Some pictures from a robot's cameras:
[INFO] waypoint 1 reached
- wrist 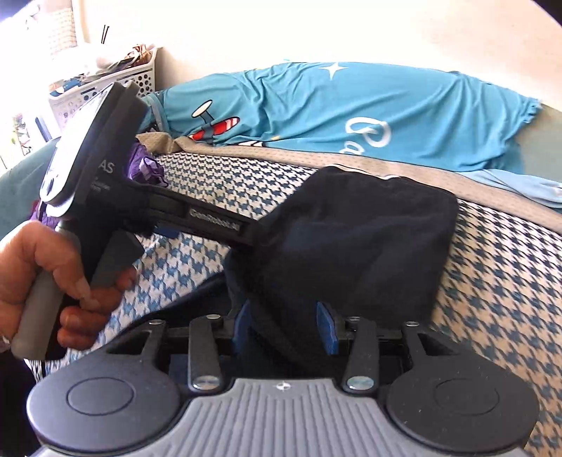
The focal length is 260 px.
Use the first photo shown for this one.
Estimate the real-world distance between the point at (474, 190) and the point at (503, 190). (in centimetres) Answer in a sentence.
Measured in 3D, the distance from the point at (474, 190) to the point at (503, 190) is 5.1 cm.
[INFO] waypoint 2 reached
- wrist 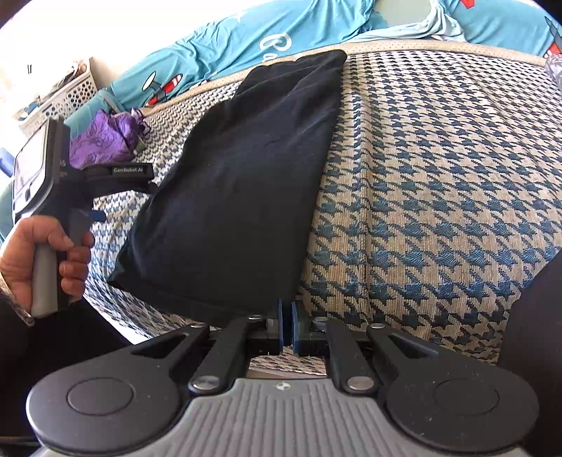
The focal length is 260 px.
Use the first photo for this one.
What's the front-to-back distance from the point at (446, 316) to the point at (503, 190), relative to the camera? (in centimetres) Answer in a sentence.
The extra depth of the point at (503, 190) over the point at (446, 316) is 8.3 cm.
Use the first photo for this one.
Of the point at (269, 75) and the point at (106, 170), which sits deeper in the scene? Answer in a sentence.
Of the pair the point at (269, 75) and the point at (106, 170), the one farther out is the point at (269, 75).
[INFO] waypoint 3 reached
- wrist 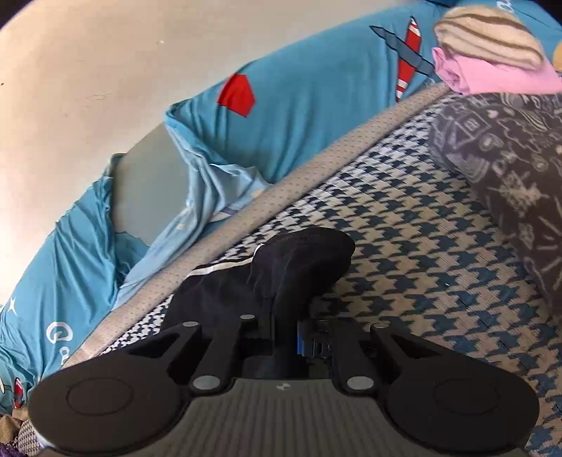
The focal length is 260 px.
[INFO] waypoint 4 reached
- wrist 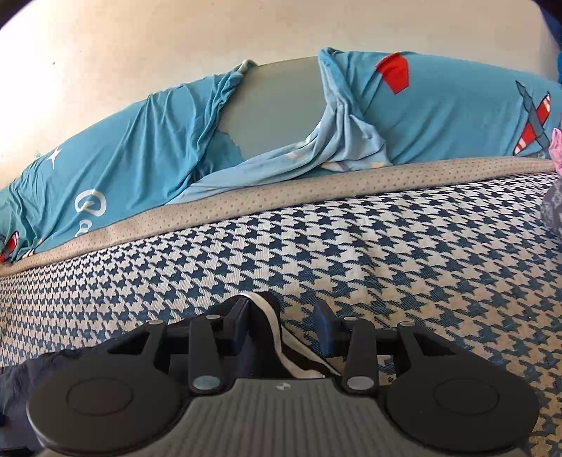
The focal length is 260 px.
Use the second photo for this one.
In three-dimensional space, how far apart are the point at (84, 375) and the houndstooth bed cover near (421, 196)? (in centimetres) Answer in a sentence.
Measured in 3D, the distance from the point at (84, 375) to the houndstooth bed cover near (421, 196) is 22.2 cm.
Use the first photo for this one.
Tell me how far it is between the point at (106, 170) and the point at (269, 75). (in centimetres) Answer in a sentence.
The Euclidean distance from the point at (106, 170) to the point at (269, 75) measures 42.6 cm.
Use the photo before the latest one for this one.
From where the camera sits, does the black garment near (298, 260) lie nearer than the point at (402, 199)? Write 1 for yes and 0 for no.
1
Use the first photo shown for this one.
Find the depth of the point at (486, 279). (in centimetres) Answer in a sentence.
The distance from the camera to the point at (486, 279) is 19.7 cm.
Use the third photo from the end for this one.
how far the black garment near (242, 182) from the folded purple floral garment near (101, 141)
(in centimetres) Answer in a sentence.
distance from the black garment near (242, 182) to the folded purple floral garment near (101, 141) is roughly 44.9 cm
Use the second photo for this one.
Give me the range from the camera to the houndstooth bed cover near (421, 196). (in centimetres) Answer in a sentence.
The picture puts the houndstooth bed cover near (421, 196) at a depth of 18.3 cm.
